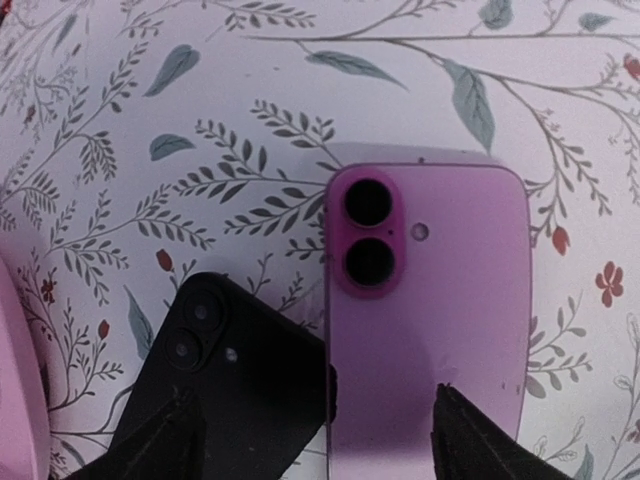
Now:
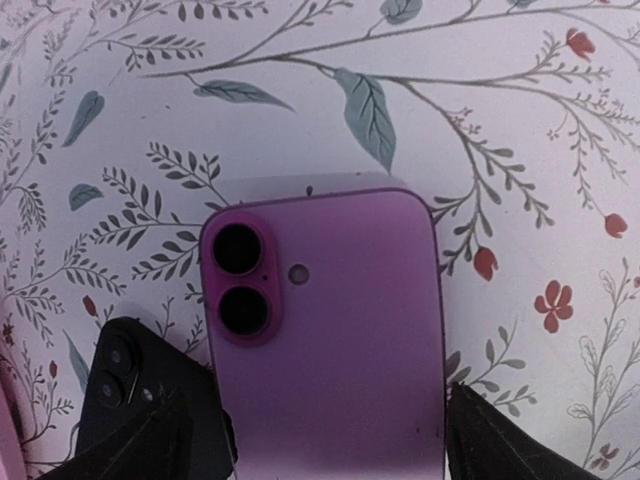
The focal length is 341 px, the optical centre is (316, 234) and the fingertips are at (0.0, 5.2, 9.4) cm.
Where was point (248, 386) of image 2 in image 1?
[359, 339]
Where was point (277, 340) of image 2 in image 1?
[396, 293]
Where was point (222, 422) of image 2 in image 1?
[326, 377]
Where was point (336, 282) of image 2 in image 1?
[451, 241]
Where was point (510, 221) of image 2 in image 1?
[580, 207]
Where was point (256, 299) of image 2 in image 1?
[382, 251]
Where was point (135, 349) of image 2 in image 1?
[225, 304]
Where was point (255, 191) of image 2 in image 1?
[369, 156]
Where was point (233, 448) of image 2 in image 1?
[332, 406]
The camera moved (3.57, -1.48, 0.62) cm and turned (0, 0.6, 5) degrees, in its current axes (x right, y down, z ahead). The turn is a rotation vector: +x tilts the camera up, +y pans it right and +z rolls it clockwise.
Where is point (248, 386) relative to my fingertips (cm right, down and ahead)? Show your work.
Same point in image 1: (359, 339)
Lens distortion: too large to triangulate
Estimated depth ≈ 9.5 cm
Right of the camera ≈ -2.1 cm
Down from the camera ≈ 4.6 cm
Offset = (right, down, depth) − fingertips = (-2.1, 4.6, 9.5) − (0.0, 5.2, 9.4) = (-2.1, -0.6, 0.1) cm
If I closed now, would that point be between the fingertips? maybe
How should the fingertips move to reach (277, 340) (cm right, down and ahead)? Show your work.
Same point in image 1: (396, 293)
Lens distortion: small
Corrected for the turn = (396, 293) rotated by (0, -0.6, -5) degrees = (397, 286)
Parallax in x = 397 − 277 = 120 px
Pixels from centre = 397 − 316 = 81 px
Depth = (focal length × move right − pixels from centre × move ahead) / parallax = (341 × 3.57 − 81 × 0.62) / 120 = (1217.37 − 50.22) / 120 = 1167.15 / 120 = 9.7 cm
Right of the camera = (x − centre x) × depth / focal length = (277 − 316) × 9.7 / 341 = -1.1 cm
Down from the camera = (y − centre y) × depth / focal length = (340 − 234) × 9.7 / 341 = 3.0 cm
Offset = (right, down, depth) − fingertips = (-1.1, 3.0, 9.7) − (0.0, 5.2, 9.4) = (-1.1, -2.2, 0.3) cm
If I closed now, would that point be between the fingertips? maybe
